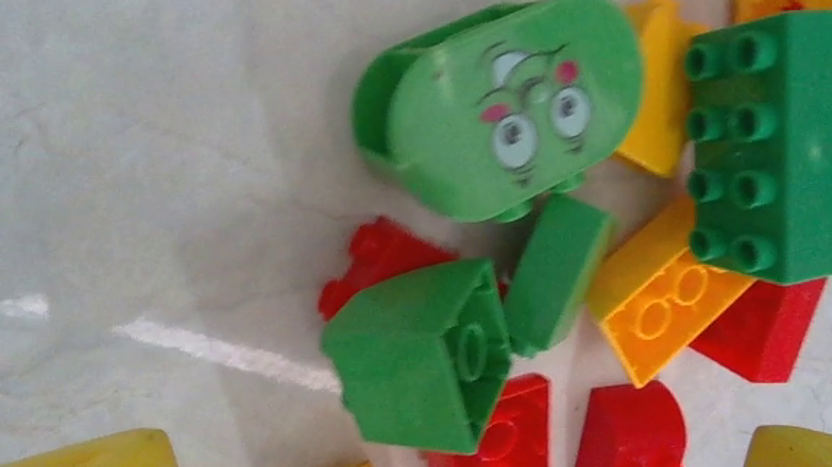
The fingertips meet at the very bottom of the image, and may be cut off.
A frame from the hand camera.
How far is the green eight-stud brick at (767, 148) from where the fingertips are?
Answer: about 10.2 centimetres
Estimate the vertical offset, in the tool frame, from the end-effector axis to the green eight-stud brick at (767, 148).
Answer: 3.4 centimetres up
